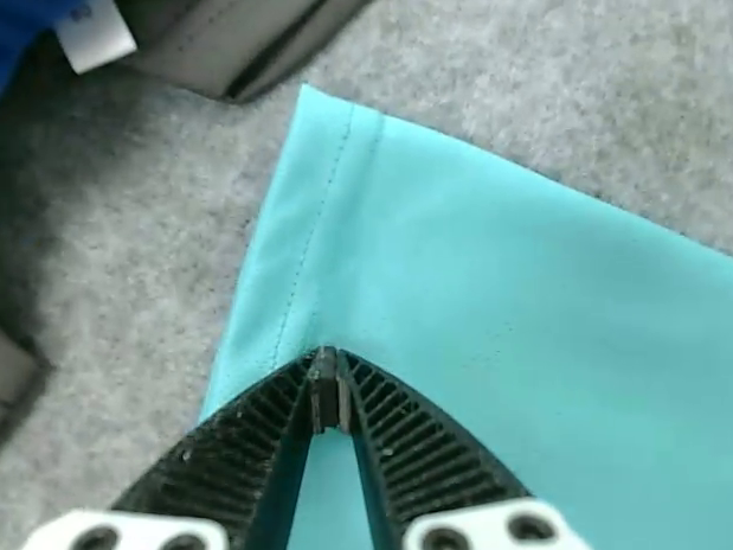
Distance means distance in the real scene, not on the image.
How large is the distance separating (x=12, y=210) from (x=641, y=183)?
148mm

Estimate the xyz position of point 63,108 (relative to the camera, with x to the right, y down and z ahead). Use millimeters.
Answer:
(-69, -38, 121)

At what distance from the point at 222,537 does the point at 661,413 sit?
109 mm

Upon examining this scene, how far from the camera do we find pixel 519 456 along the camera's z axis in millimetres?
130

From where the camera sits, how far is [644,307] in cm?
13.2

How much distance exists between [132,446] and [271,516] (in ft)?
0.183

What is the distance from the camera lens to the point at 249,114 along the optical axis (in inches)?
4.90

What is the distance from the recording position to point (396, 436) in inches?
3.76

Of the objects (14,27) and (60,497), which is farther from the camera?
(60,497)

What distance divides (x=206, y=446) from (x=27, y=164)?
7.9 centimetres

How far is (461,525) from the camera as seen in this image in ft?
0.243

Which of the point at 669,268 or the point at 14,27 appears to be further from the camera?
the point at 669,268

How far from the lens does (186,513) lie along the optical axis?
0.078 metres

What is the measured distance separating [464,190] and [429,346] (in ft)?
0.124

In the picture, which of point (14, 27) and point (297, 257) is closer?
point (14, 27)

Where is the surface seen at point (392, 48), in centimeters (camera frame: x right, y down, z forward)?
(0.6, -5.3, 12.6)

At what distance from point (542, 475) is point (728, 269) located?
0.068 meters

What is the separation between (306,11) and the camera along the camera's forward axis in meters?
0.118

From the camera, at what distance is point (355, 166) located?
0.414 feet

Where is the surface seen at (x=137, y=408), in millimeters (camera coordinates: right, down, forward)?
(-54, 31, 127)

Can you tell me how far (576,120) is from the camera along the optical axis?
0.426ft
